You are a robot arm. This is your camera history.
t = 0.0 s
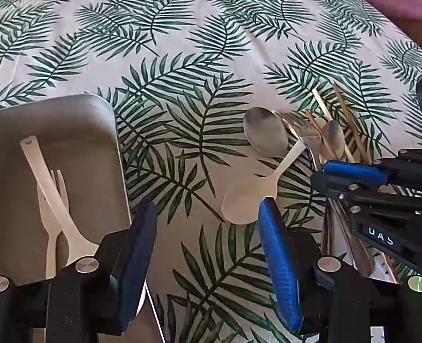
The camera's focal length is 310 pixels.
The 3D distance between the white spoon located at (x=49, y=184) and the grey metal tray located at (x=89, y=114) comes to 6.5 centimetres.
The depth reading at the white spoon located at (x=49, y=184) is 20.0 centimetres.
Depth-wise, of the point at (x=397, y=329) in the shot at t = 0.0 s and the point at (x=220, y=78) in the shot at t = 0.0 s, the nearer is the point at (x=397, y=329) in the shot at t = 0.0 s.
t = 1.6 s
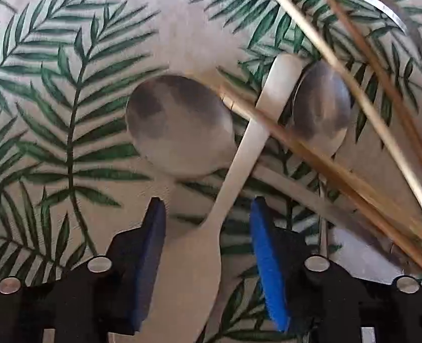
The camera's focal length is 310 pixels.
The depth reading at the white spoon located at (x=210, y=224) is 13.1 centimetres.
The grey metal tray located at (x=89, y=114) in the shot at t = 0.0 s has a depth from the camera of 22.8 centimetres.
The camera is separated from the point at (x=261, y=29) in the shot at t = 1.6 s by 15.6 centimetres.
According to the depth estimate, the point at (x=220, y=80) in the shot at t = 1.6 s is 14.8 centimetres from the camera.
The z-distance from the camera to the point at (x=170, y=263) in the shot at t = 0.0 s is 21.0 centimetres.
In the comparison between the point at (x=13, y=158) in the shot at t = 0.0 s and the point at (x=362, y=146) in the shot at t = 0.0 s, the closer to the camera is the point at (x=13, y=158) in the shot at t = 0.0 s.
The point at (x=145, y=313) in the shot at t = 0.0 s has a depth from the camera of 18.7 centimetres.
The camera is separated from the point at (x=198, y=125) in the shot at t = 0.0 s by 28.2 centimetres.
